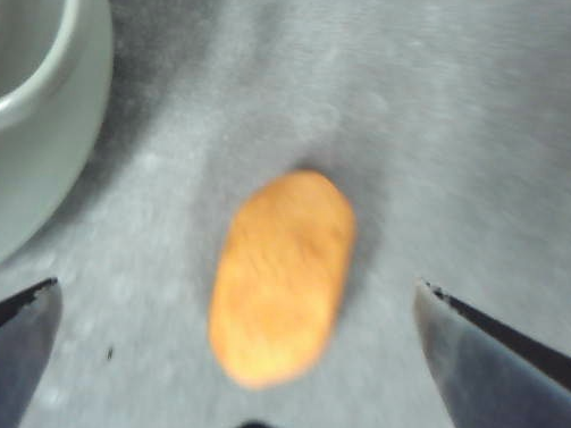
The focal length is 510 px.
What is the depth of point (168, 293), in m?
0.26
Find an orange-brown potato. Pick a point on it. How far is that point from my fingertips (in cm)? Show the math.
Where the fingertips would meet: at (248, 292), depth ≈ 13.4 cm
Orange-brown potato: at (286, 254), depth ≈ 20.2 cm
Ahead = object depth - fingertip depth = 20.2 - 13.4 = 6.8 cm
Right of the fingertips ≈ 1.5 cm
Down from the fingertips ≈ -0.2 cm
Distance = sqrt(ahead^2 + right^2 + down^2) = sqrt(6.8^2 + 1.5^2 + (-0.2)^2) = 7.0 cm
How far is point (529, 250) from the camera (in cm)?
23.9
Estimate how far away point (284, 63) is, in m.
0.27
